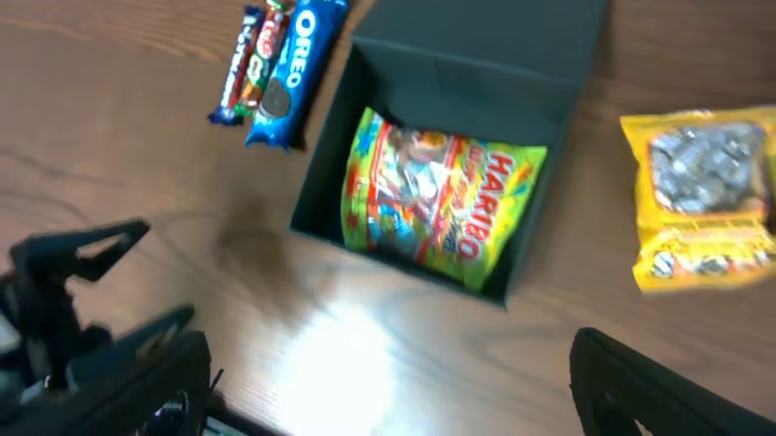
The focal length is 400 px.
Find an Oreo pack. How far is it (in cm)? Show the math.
Position in the image: (297, 76)
Edge pixels: (275, 64), (317, 80)
Span in pixels = √((317 − 275)² + (80 − 64)²) = 45 px
Physical span ≈ 4.6 cm
Depth = focal length × physical span / span in pixels = 400 × 4.6 / 45 = 40.9 cm
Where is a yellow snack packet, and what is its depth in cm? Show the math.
Position in the image: (705, 150)
Edge pixels: (698, 112), (709, 286)
Span in pixels = √((709 − 698)² + (286 − 112)²) = 174 px
Physical span ≈ 14.1 cm
Depth = focal length × physical span / span in pixels = 400 × 14.1 / 174 = 32.4 cm
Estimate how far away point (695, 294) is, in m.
0.328
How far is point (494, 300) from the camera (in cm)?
30.3
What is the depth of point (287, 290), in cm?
42.7
